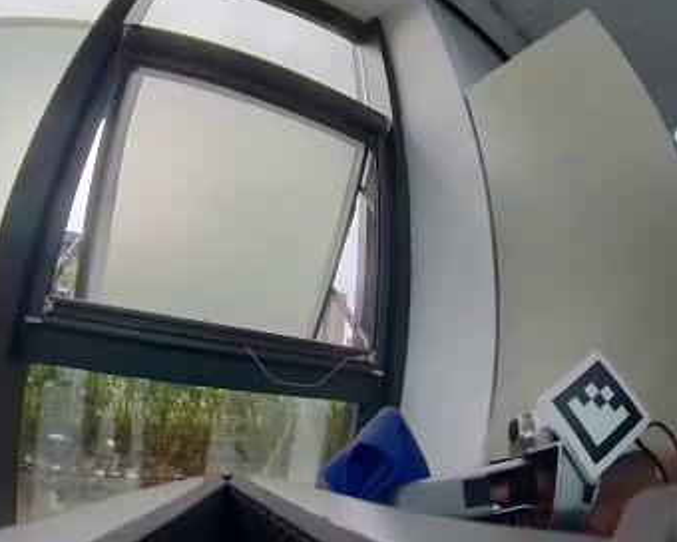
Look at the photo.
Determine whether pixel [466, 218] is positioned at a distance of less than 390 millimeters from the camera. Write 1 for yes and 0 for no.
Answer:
0
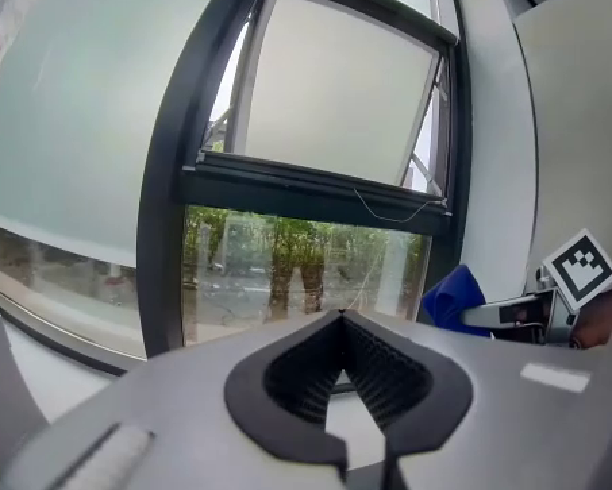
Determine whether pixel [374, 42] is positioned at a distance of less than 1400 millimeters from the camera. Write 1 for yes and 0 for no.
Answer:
1
